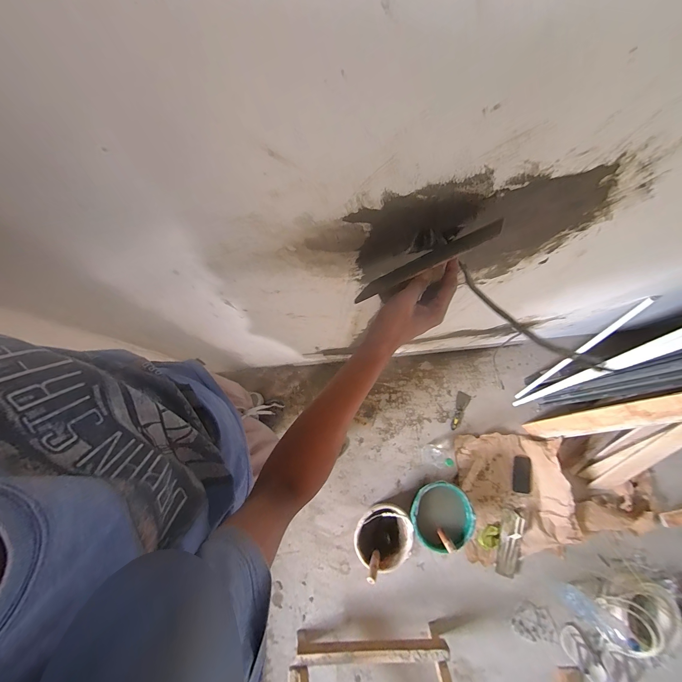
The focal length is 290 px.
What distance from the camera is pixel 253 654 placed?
0.239m

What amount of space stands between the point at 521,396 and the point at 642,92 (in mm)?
1487

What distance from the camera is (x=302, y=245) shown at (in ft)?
1.313

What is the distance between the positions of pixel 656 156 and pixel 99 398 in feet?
2.058

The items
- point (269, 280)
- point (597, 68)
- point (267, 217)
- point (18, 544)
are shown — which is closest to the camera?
point (18, 544)

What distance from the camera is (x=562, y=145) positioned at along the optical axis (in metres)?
0.280

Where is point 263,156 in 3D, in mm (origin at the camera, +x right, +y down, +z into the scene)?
(-69, -163, 255)

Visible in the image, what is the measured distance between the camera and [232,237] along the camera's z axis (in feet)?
1.193

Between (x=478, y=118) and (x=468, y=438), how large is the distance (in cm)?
151.8

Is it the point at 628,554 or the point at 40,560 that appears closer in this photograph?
the point at 40,560

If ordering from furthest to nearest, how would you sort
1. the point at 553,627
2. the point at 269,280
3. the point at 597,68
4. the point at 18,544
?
the point at 553,627, the point at 269,280, the point at 597,68, the point at 18,544

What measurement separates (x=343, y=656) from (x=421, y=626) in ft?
1.307

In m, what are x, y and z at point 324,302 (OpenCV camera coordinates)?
(-0.036, -0.086, 0.641)

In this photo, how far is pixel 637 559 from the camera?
1.379 meters

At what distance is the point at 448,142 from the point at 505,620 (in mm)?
1877

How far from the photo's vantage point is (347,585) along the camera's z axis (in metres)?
1.320

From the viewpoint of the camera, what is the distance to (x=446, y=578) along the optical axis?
1295 millimetres

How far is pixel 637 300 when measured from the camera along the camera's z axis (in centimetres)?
92.2

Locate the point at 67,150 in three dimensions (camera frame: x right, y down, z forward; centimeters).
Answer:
(-22.0, -15.3, 23.1)

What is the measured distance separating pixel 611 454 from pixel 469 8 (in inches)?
71.33

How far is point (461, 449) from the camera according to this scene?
1.455 meters

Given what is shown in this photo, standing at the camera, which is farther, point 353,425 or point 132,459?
point 353,425

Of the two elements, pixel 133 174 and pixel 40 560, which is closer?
pixel 40 560
